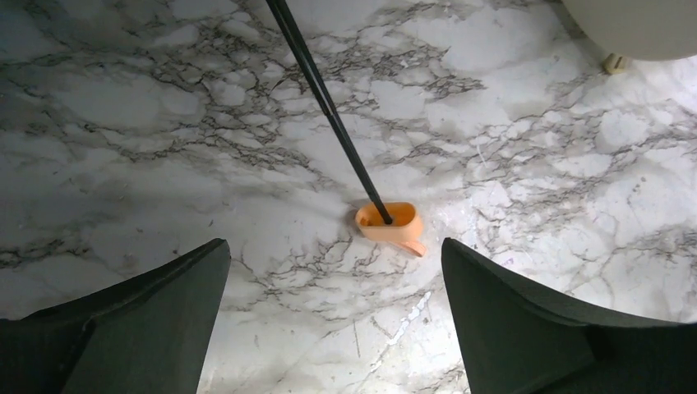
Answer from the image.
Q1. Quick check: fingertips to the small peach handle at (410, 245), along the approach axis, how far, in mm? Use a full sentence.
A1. Along the gripper's pointing direction, the small peach handle at (410, 245) lies ahead of the fingertips by 90 millimetres.

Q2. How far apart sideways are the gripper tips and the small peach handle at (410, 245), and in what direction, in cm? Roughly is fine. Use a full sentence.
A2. The lateral move that lines the hand up with the small peach handle at (410, 245) is 6 centimetres right.

